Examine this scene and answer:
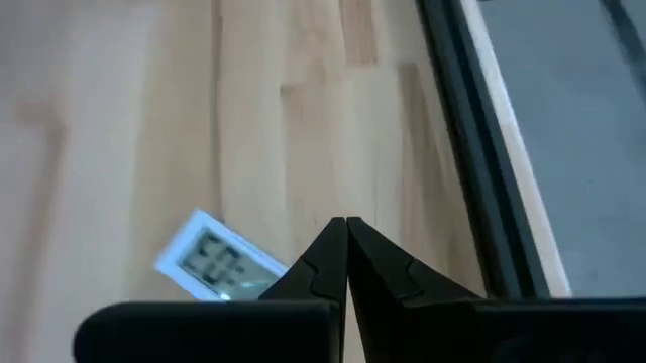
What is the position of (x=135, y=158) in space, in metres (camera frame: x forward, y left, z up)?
(0.185, 0.106, 0.011)

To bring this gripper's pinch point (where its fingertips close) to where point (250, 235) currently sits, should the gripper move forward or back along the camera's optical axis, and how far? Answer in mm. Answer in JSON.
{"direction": "forward", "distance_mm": 61}

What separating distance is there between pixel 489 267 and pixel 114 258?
0.19 m

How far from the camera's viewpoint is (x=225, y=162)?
0.18 metres

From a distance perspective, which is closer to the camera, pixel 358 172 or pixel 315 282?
pixel 315 282

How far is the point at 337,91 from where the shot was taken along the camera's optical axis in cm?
19.7

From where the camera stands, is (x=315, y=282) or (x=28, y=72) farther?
(x=28, y=72)

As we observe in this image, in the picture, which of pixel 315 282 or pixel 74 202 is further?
pixel 74 202

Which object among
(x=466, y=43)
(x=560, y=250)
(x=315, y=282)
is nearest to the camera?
(x=315, y=282)

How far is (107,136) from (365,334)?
0.19m

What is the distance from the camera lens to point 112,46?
0.691ft

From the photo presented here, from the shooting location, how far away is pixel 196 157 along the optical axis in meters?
0.18

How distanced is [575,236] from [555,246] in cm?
2.5

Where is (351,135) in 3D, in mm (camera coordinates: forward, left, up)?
(188, -17, 25)

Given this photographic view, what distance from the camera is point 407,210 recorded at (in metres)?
0.17

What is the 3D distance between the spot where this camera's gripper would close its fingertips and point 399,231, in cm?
6.8

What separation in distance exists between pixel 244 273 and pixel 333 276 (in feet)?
0.33

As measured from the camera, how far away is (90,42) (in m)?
0.21

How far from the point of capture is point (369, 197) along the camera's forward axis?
0.18 m

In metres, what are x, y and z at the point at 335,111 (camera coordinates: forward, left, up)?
(0.193, -0.008, 0.040)

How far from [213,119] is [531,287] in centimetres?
18.4

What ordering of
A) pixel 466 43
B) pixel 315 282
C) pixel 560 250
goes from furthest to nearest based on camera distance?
pixel 466 43 > pixel 560 250 > pixel 315 282

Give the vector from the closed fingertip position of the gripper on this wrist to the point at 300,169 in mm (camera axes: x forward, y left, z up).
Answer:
(73, 23, 24)

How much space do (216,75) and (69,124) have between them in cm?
9.1

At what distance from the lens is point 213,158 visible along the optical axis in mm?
185

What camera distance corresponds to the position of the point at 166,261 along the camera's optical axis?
0.514 feet

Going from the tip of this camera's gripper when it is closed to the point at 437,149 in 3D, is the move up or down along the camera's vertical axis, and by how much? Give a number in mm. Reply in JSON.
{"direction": "up", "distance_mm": 35}
